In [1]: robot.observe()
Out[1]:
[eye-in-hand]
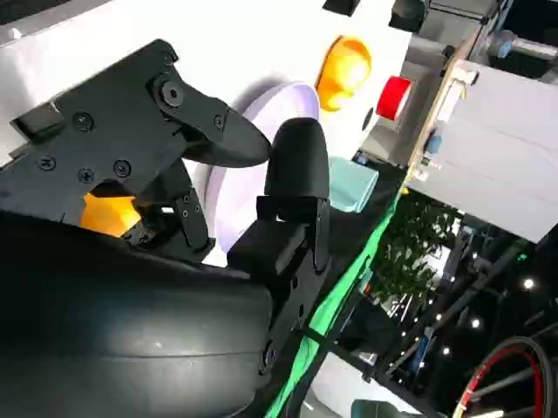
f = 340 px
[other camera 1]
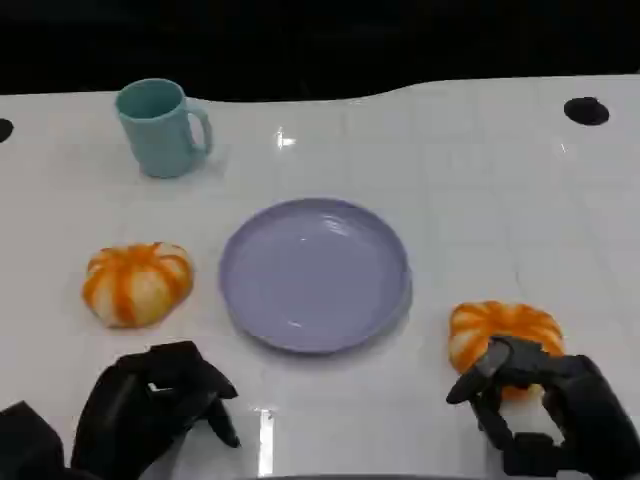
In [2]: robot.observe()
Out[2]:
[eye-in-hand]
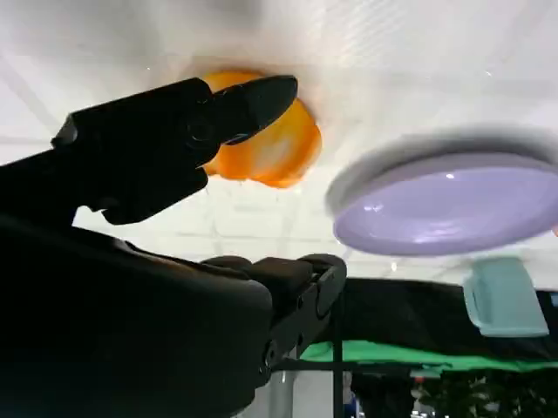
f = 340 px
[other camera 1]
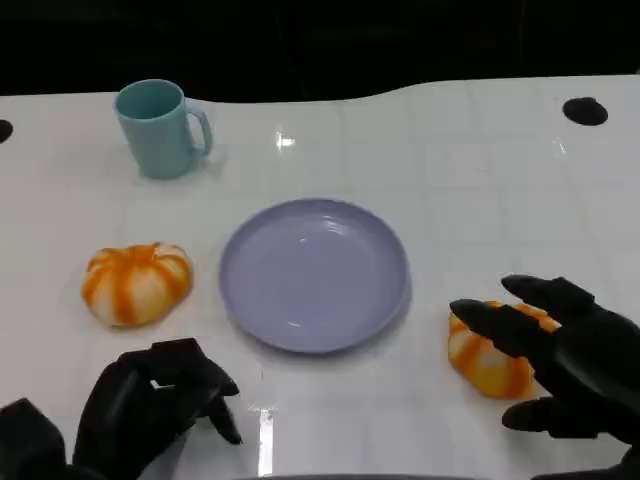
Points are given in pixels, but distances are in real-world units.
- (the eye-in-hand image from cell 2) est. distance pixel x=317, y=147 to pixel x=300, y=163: 1.7 cm
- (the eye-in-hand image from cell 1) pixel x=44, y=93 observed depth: 15.2 cm
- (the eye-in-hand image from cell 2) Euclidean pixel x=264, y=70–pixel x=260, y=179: 6.4 cm
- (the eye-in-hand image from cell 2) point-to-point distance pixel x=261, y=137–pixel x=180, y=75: 5.9 cm
